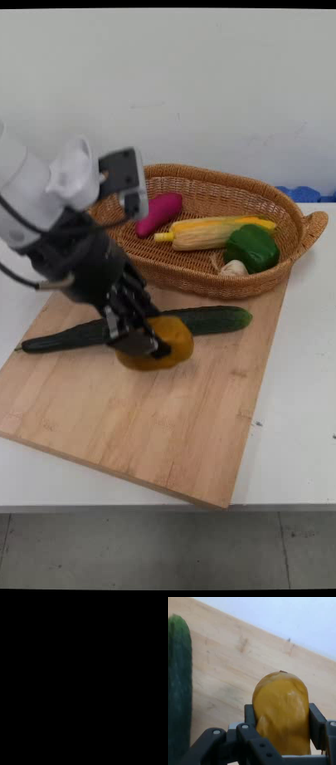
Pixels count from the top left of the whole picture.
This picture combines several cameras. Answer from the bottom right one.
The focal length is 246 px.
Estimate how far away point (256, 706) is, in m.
0.184
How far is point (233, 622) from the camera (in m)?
0.348
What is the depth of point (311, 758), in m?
0.118
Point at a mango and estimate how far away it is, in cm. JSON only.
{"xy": [282, 710], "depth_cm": 17.4}
